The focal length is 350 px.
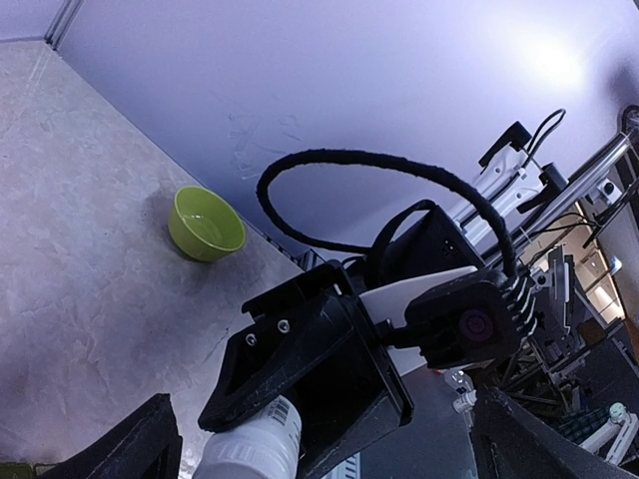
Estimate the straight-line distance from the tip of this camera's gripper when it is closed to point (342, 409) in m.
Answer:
0.056

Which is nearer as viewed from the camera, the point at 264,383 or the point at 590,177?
the point at 264,383

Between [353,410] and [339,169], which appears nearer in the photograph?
[353,410]

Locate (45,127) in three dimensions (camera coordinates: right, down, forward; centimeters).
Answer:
(-37.6, -15.4, 36.2)

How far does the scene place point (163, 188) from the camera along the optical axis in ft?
1.612

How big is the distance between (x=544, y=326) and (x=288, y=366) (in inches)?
175.12

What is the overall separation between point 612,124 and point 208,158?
858 mm

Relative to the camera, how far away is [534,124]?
577mm

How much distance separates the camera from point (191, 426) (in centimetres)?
28.2

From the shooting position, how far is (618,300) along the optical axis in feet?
12.532

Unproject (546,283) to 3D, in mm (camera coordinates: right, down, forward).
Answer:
(589, 114, 787)

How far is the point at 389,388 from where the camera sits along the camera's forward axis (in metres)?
0.156

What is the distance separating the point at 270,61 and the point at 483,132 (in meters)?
0.412

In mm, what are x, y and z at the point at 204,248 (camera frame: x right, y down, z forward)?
(-142, 11, 416)

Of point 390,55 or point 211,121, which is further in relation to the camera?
point 211,121

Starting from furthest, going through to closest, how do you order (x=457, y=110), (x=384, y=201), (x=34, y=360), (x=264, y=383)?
(x=384, y=201), (x=457, y=110), (x=34, y=360), (x=264, y=383)

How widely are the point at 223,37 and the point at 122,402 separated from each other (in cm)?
57.9

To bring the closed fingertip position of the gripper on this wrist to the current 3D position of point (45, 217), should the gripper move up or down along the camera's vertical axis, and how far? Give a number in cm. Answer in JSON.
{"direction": "up", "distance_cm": 7.5}

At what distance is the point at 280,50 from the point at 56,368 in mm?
566

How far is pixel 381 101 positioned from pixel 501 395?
58.3cm

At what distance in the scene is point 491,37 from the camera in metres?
0.510

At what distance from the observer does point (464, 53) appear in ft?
1.741

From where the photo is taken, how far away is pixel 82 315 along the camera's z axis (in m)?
0.270

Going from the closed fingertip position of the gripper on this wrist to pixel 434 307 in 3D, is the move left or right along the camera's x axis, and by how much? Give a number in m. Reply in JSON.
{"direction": "right", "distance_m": 0.054}

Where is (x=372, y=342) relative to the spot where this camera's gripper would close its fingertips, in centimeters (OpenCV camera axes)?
(2.4, -0.1, 7.0)

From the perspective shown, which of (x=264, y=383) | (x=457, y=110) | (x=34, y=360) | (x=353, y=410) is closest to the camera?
(x=264, y=383)

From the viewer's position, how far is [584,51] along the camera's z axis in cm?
49.0
